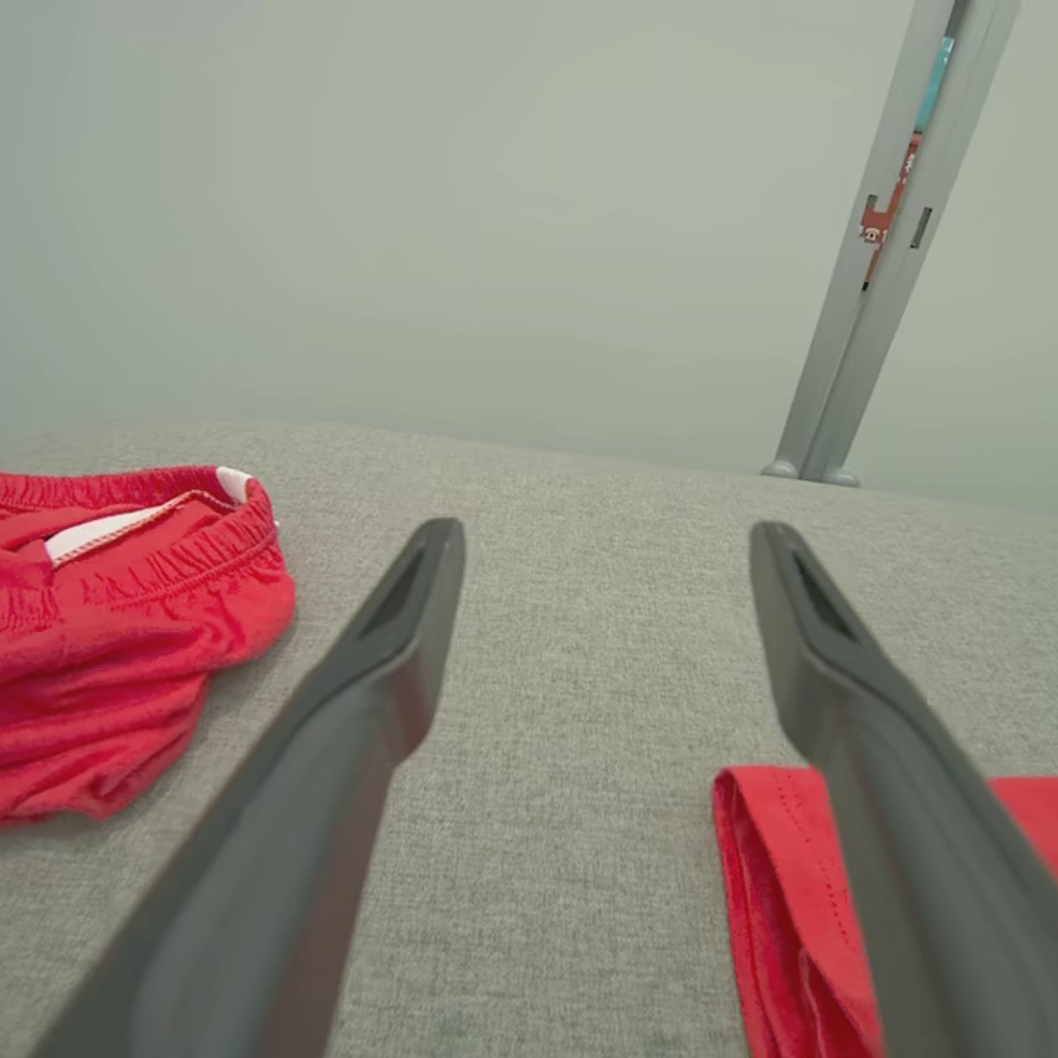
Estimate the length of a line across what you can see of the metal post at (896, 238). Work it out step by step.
Real size ≈ 7.7 cm
Edge pixels: (849, 223), (929, 249)
Size in pixels = √((929 − 849)² + (249 − 223)²) = 84 px
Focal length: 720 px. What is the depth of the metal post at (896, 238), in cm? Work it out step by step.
Distance from the camera = focal length × real size / size in pixels = 720 × 7.7 / 84 = 66.0 cm
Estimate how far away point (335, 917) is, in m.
0.065
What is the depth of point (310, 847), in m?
0.063
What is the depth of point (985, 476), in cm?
74.5
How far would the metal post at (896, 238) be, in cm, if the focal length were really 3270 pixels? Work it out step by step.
Distance from the camera = focal length × real size / size in pixels = 3270 × 7.7 / 84 = 299.8 cm
